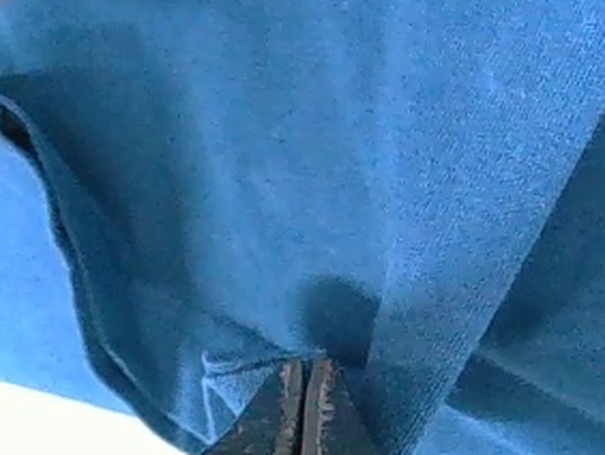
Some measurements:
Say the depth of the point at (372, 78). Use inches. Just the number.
6.0
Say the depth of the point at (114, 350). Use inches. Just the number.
7.8
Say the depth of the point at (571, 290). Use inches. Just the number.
5.5
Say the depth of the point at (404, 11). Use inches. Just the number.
5.7
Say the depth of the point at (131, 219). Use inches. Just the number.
7.8
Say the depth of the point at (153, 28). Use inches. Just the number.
7.1
